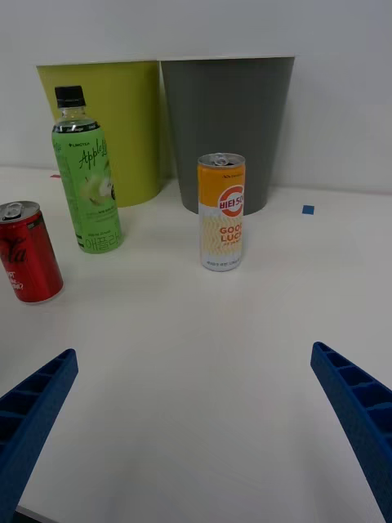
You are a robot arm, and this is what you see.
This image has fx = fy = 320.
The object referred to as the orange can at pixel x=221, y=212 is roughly 5 inches long.
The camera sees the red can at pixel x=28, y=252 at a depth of 13 inches.
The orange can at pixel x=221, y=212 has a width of 2 inches.
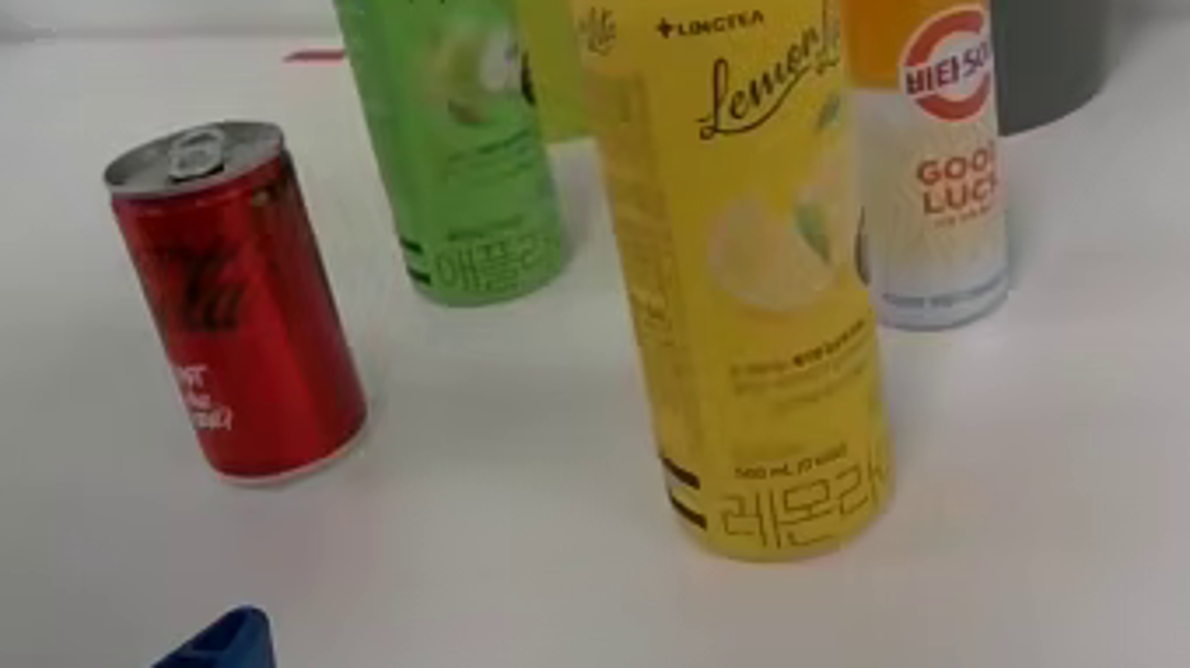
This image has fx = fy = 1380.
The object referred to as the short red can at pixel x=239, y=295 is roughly 4 inches long.
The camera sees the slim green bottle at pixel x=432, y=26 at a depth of 19 inches.
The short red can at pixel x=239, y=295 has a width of 2 inches.
